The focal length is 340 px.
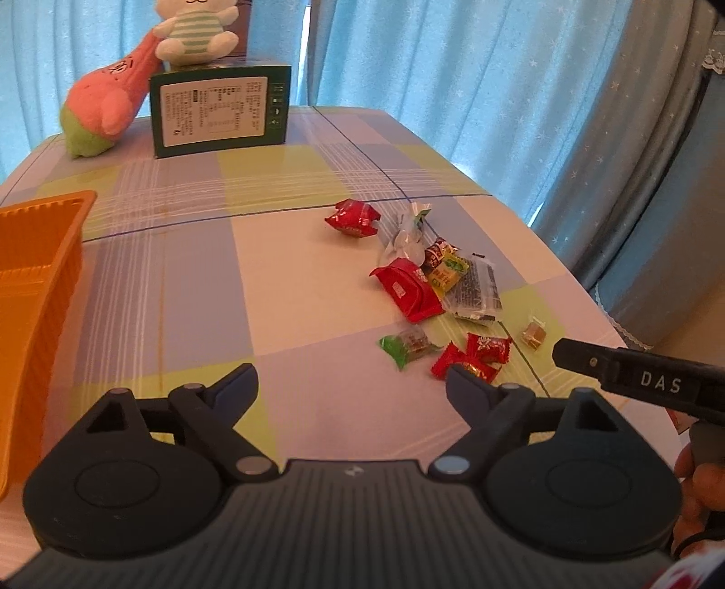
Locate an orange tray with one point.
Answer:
[36, 290]

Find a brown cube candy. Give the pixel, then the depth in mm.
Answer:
(534, 334), 283 mm

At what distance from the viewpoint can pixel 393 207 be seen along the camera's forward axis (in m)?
0.407

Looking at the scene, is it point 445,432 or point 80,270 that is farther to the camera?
point 80,270

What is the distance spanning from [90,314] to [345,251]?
249 mm

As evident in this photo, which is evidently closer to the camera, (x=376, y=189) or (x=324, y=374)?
(x=324, y=374)

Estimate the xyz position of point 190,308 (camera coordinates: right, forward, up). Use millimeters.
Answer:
(-133, 251, -18)

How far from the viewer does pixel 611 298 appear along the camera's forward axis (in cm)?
97.6

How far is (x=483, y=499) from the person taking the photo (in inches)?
1.95

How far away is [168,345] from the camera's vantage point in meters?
0.224

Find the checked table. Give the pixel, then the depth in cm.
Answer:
(290, 281), 29.2 cm

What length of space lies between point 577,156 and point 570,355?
42.11 inches

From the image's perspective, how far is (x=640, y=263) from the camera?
2.766 feet

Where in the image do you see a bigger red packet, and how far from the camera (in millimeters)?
(408, 290), 286 millimeters

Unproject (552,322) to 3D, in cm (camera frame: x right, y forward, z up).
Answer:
(21.1, 31.4, -3.8)

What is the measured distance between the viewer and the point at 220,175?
39.7cm

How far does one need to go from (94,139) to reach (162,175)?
0.168 metres

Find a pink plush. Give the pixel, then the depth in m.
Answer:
(106, 106), 0.346 m

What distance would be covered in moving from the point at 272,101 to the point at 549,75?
0.764 metres

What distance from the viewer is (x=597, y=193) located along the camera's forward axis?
3.089 feet

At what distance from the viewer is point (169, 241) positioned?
0.298 metres

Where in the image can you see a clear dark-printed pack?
(476, 290)

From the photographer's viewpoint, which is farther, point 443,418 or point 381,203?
point 381,203
